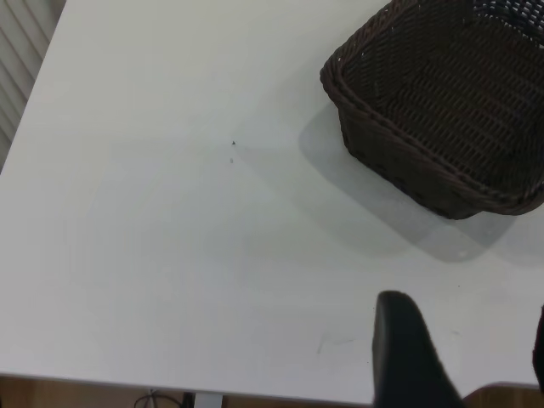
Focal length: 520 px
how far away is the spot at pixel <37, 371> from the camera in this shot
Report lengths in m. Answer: Its depth is about 0.41 metres.
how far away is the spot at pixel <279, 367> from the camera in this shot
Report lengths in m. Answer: Its depth is about 0.41 metres.
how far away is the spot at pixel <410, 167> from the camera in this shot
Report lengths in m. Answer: Its depth is about 0.42 metres.
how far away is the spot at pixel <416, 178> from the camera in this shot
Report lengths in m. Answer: Its depth is about 0.43 metres.
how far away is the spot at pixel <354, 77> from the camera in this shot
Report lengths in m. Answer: Its depth is about 0.46 metres.
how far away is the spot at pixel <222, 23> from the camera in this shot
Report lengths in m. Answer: Its depth is about 0.58 metres.
